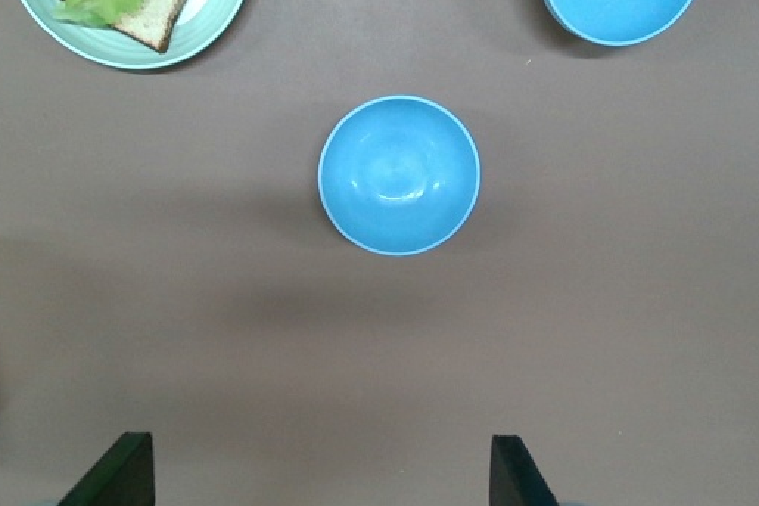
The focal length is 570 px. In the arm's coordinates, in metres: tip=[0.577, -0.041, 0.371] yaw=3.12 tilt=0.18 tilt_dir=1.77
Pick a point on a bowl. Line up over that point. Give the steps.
Bowl: at (401, 165)
Going straight down, the gripper lands at: (332, 203)
Gap right in the picture: about 0.062 m
Gap up in the picture: about 0.025 m
Picture right, in the arm's axes = (cos(yaw), sin(yaw)) = (cos(3.12), sin(3.12)) = (-1.000, 0.022)
Picture up, in the arm's axes = (-sin(yaw), cos(yaw)) = (-0.022, -1.000)
Move = gap right * picture right + gap up * picture up = 0.062 * (-1.000, 0.022) + 0.025 * (-0.022, -1.000) = (-0.063, -0.024) m
New position = tip + move = (0.577, -0.041) + (-0.063, -0.024) = (0.514, -0.065) m
Length of the move = sqrt((-0.063)^2 + (-0.024)^2) = 0.067 m
Already lined up (within 0.02 m)? 0.067 >= 0.02, so no
